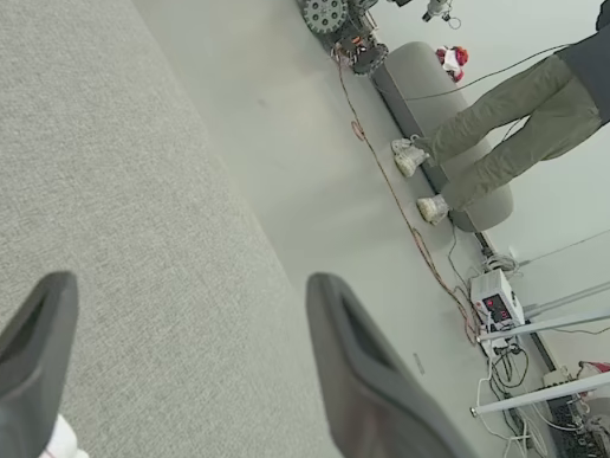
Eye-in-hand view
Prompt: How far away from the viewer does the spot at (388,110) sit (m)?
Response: Maybe 3.205 m.

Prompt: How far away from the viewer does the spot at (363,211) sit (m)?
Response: Maybe 2.315 m.

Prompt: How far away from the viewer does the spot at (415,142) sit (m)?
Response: Maybe 2.954 m.

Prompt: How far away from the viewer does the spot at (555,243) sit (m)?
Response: Maybe 3.607 m.

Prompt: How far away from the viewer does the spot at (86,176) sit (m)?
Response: Maybe 0.267 m.

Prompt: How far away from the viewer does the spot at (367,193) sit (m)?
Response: Maybe 2.432 m.

